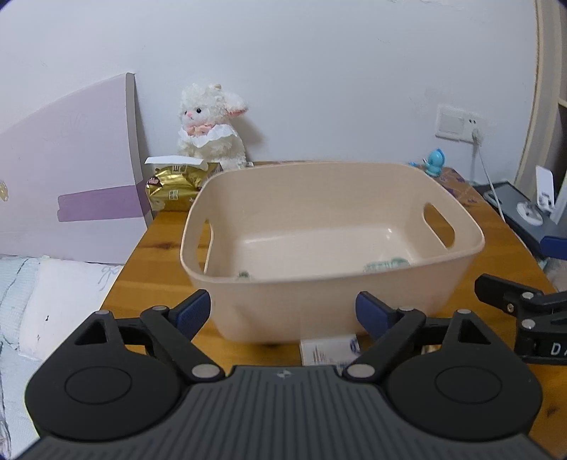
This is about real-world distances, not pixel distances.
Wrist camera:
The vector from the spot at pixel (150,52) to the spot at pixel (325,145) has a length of 0.513 metres.
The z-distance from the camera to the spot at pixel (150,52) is 0.483 metres.
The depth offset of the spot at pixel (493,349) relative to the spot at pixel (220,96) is -0.439 metres.
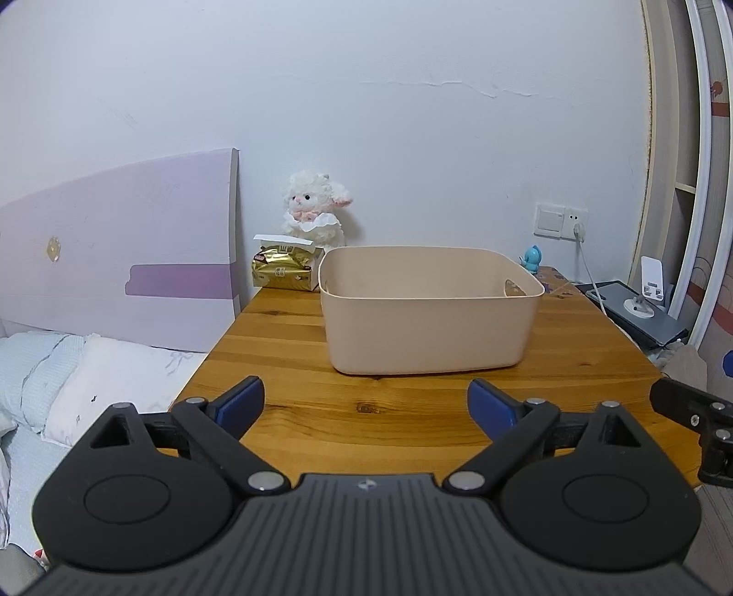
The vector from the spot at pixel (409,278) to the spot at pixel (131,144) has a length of 0.900 metres.
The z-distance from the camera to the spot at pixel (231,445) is 0.072 metres.
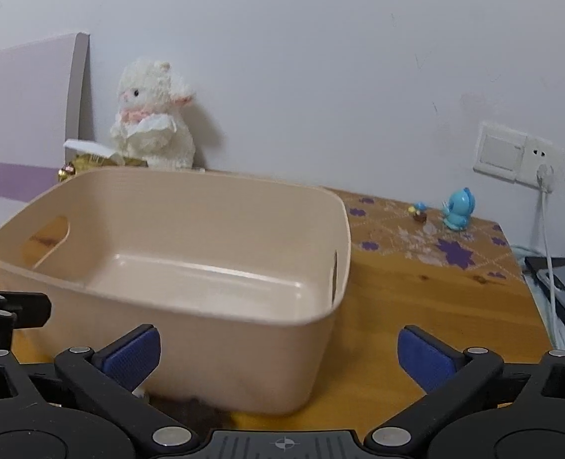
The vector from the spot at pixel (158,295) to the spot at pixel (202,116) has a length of 0.409 metres.
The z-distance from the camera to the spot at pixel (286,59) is 0.591 metres.
